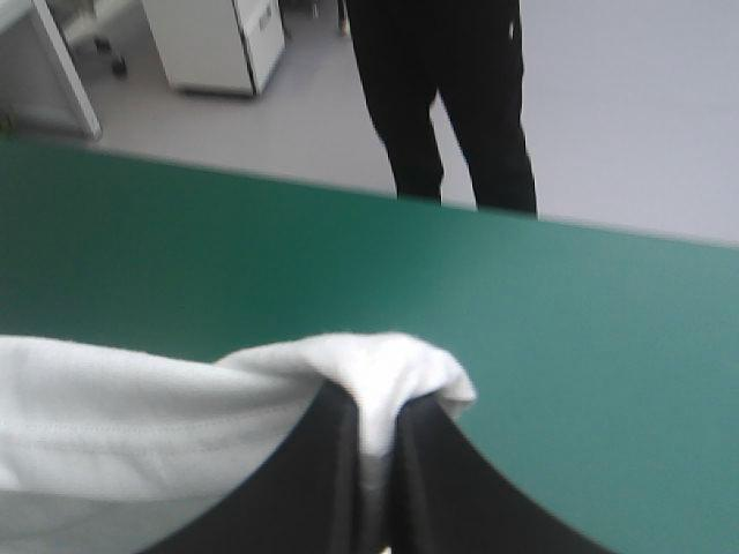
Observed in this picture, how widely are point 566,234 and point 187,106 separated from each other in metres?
1.977

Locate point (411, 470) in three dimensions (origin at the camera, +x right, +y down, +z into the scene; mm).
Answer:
(6, 30, 78)

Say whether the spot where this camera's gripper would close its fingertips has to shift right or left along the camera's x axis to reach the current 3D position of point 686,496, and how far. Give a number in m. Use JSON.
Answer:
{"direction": "right", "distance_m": 0.285}

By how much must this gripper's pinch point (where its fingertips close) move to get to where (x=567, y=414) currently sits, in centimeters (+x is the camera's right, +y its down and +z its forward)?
(19.9, 13.4, 45.5)

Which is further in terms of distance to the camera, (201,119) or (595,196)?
(201,119)

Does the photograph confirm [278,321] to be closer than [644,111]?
Yes

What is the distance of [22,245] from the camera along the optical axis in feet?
2.589

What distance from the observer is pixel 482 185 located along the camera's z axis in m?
1.332

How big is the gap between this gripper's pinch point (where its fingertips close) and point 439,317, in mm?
555

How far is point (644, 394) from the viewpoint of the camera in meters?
0.588

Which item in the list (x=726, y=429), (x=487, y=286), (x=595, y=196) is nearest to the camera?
(x=726, y=429)

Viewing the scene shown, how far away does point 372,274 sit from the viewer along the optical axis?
72.1 cm

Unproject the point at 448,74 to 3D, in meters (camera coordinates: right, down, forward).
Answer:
(0.158, -0.345, 1.121)

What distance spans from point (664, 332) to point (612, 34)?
225.9 cm

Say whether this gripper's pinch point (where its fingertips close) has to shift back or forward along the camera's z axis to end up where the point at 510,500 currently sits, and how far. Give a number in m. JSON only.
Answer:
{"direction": "back", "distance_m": 0.051}

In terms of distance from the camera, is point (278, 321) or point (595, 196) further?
point (595, 196)

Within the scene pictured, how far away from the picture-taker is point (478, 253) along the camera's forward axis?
0.735 m

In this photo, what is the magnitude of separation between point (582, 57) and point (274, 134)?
1.324m

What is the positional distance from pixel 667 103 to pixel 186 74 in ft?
6.199

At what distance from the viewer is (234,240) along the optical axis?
2.550 ft

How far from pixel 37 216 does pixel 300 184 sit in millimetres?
379

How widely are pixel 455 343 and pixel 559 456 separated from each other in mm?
156

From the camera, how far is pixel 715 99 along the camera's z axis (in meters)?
2.148

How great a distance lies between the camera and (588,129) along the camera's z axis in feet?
6.804

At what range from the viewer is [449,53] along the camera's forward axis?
1.083m

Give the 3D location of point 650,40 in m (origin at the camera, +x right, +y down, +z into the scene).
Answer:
(1.202, -0.891, 2.451)

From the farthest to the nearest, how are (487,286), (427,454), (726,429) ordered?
(487,286) > (726,429) > (427,454)
